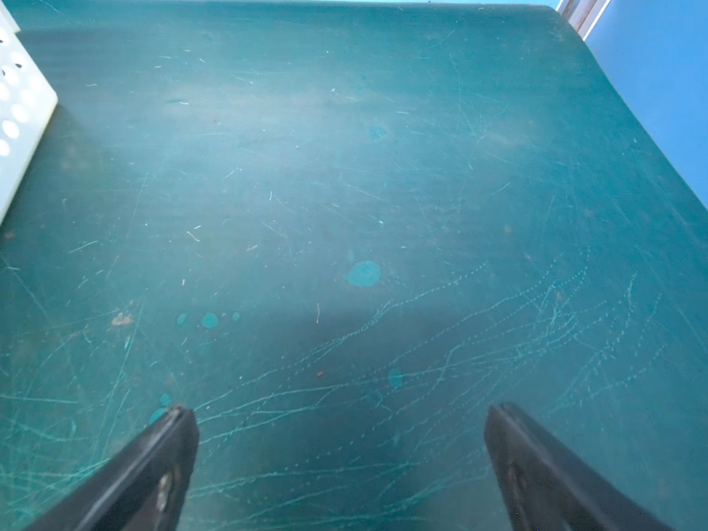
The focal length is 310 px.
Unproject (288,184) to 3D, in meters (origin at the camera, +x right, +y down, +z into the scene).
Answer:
(-0.045, -0.051, 0.206)

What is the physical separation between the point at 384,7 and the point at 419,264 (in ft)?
0.968

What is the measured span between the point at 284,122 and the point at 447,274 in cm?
15.8

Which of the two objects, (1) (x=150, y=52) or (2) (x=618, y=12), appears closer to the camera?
(1) (x=150, y=52)

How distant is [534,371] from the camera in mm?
170

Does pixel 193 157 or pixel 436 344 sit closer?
pixel 436 344

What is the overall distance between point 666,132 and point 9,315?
1.505ft

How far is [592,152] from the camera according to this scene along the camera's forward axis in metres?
0.258

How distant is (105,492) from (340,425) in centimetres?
9.9

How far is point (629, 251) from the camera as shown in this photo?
21.4 cm

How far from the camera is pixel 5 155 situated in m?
0.171

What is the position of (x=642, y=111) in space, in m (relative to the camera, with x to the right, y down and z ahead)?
(0.250, -0.125, 0.283)

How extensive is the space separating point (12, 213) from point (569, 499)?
0.281 m

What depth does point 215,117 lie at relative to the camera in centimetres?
22.9

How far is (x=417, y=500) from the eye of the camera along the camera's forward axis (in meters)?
0.138

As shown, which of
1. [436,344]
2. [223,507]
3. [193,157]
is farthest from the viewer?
[193,157]

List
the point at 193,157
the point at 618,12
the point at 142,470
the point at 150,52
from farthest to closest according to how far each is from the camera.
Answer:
the point at 618,12 > the point at 150,52 > the point at 193,157 > the point at 142,470

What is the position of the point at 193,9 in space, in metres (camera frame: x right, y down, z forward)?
(-0.164, -0.243, 0.299)

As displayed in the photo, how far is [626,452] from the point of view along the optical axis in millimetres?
158

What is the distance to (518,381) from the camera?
0.546 feet

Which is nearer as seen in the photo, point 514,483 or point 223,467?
point 514,483

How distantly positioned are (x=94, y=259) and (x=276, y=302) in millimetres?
106

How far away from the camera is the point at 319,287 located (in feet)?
0.576
